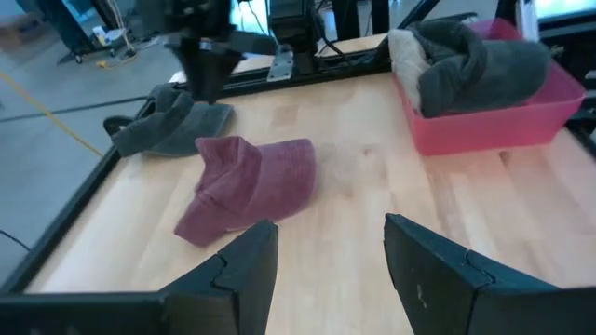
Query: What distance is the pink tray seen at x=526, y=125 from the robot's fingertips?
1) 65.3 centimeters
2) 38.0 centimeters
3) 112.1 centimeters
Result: 2
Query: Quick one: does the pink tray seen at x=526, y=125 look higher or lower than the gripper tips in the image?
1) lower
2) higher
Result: 2
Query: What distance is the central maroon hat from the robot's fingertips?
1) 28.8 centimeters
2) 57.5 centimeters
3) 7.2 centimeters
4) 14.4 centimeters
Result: 1
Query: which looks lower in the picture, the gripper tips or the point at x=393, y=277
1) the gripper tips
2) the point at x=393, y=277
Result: 2
